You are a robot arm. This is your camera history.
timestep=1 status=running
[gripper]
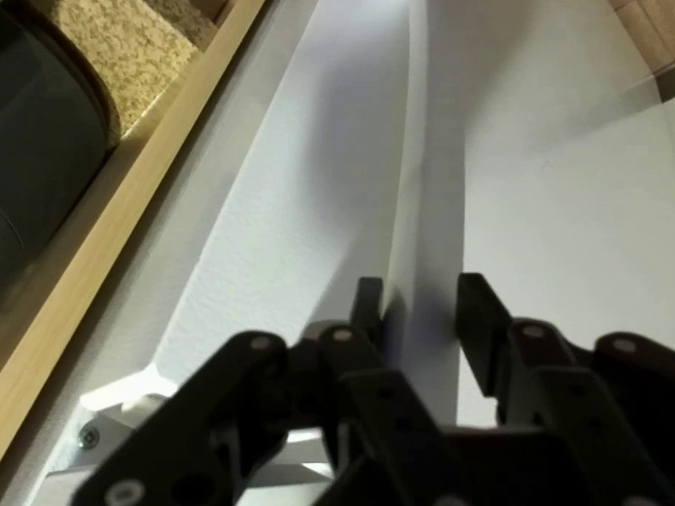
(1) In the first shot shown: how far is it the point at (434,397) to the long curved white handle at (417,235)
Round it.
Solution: approximately 5 centimeters
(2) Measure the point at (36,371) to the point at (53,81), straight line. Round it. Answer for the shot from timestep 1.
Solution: approximately 28 centimeters
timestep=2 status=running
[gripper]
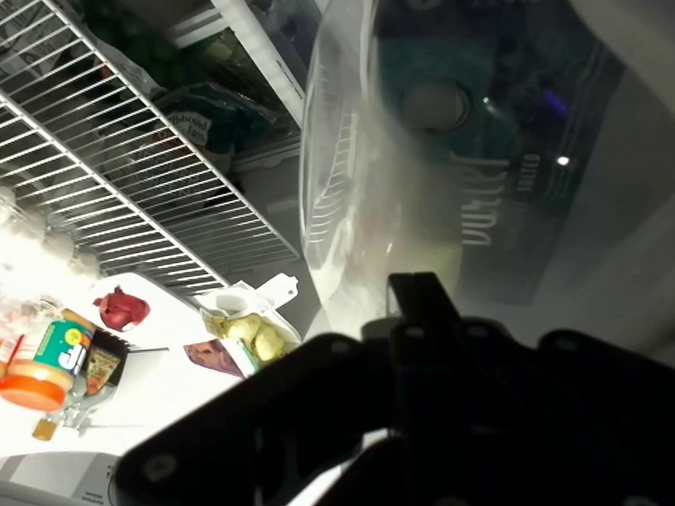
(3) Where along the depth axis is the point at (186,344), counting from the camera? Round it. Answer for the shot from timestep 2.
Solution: approximately 94 centimeters
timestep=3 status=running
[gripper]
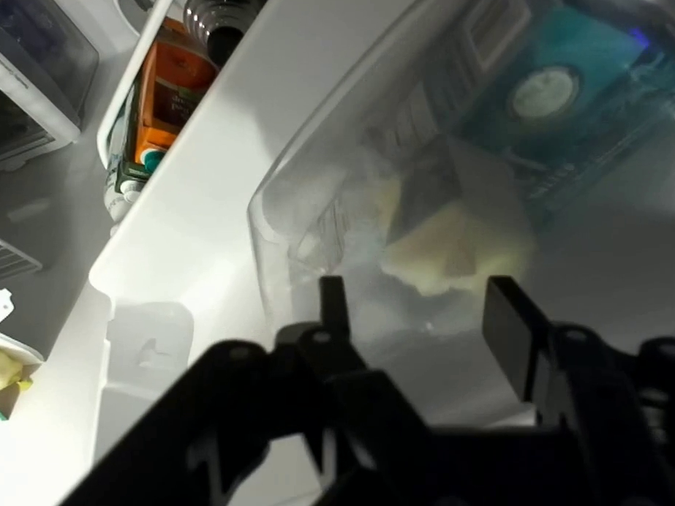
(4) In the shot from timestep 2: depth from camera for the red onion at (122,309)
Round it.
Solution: approximately 83 centimeters
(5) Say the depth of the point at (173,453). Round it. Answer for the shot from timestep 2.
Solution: approximately 9 centimeters
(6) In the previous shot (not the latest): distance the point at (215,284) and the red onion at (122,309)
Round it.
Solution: approximately 16 centimeters
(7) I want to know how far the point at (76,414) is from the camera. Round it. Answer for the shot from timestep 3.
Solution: approximately 70 centimeters
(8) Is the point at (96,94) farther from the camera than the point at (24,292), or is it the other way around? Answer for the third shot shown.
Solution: the point at (96,94)
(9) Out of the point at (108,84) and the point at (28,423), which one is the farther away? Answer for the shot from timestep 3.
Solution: the point at (108,84)
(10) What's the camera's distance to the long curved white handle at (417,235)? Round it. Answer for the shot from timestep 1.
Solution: approximately 18 centimeters
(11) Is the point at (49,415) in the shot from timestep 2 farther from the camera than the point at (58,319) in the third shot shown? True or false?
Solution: true
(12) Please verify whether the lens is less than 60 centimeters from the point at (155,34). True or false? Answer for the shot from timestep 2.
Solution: false
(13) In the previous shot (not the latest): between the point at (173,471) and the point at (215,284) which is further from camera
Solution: the point at (215,284)
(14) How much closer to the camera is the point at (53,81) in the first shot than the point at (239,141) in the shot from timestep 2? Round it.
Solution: 65 centimeters
